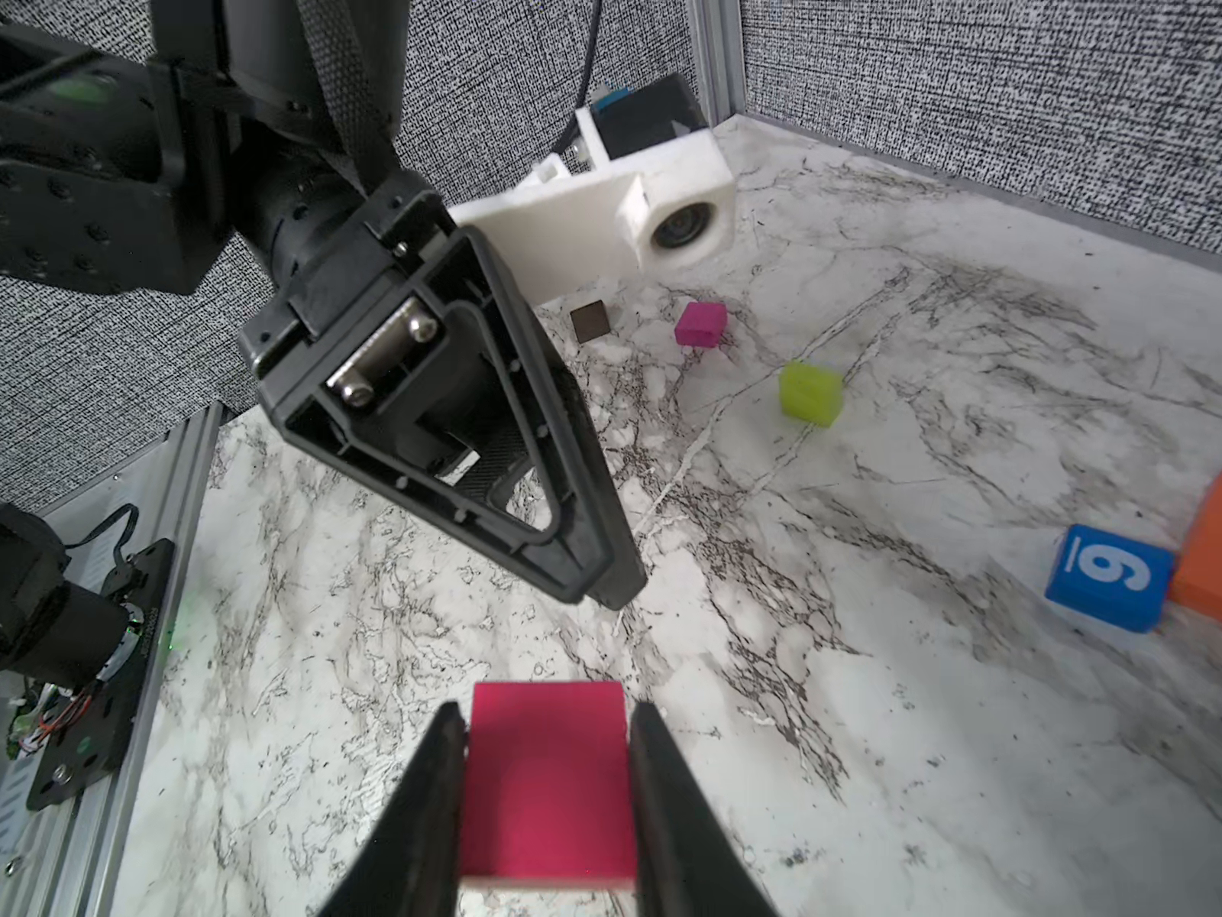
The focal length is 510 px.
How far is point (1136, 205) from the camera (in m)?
0.328
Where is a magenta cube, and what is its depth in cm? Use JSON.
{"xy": [703, 322], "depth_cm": 38.1}
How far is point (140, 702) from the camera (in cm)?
38.3
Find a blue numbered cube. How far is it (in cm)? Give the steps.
Position in the image: (1110, 575)
Edges: (1098, 618), (1125, 538)
Apparent span = sqrt((1125 - 1098)^2 + (618 - 538)^2) = 84 px
Real span: about 3.3 cm
Distance = focal length * real span / apparent span = 510 * 3.3 / 84 = 20.0 cm
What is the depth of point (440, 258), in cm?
12.1
